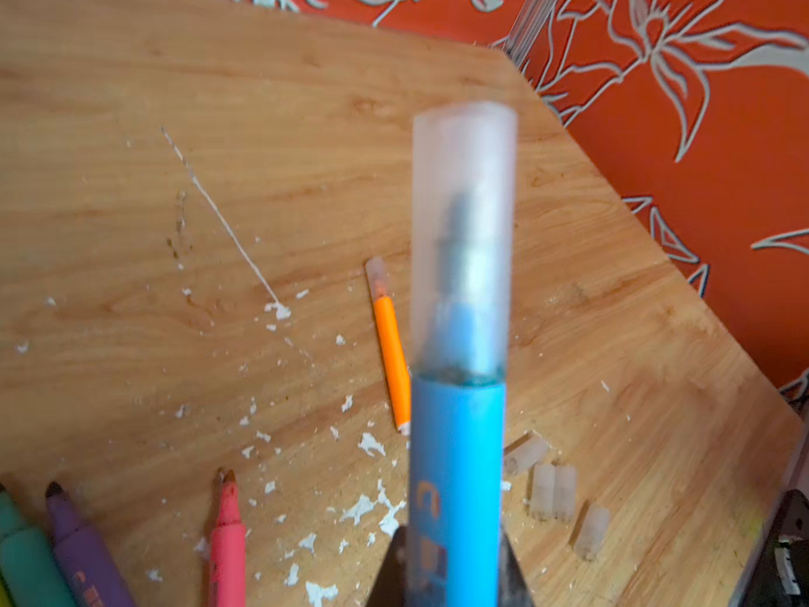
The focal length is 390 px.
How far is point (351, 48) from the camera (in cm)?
48.6
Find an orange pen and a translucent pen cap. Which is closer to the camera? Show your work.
Orange pen: at (397, 372), depth ≈ 27.8 cm
Translucent pen cap: at (463, 195), depth ≈ 5.4 cm
Depths: 5.4 < 27.8
Closer to the camera: translucent pen cap
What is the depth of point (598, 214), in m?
0.549
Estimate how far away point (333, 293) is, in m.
0.301
